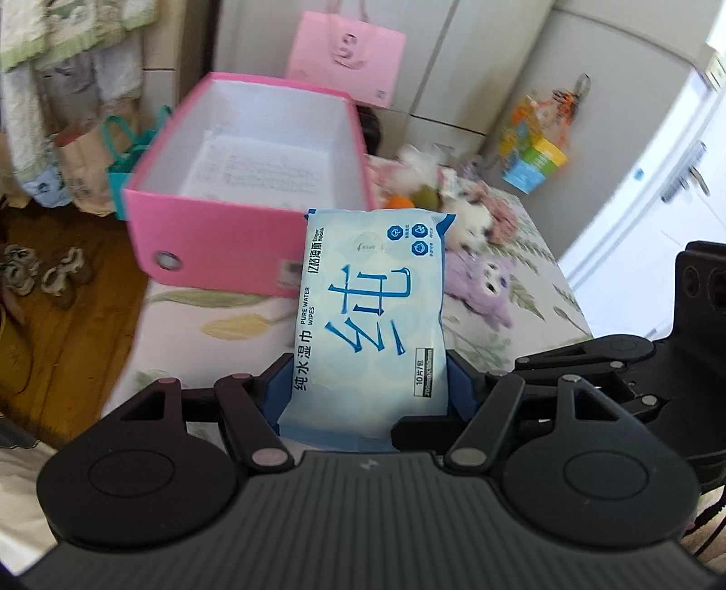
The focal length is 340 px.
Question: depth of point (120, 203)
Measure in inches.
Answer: Roughly 32 in from the viewpoint.

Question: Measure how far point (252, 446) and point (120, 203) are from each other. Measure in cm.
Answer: Roughly 109 cm.

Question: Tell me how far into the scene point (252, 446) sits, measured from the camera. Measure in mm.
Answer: Estimated at 62 mm.

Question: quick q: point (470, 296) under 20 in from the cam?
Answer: yep

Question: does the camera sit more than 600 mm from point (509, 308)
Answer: nope

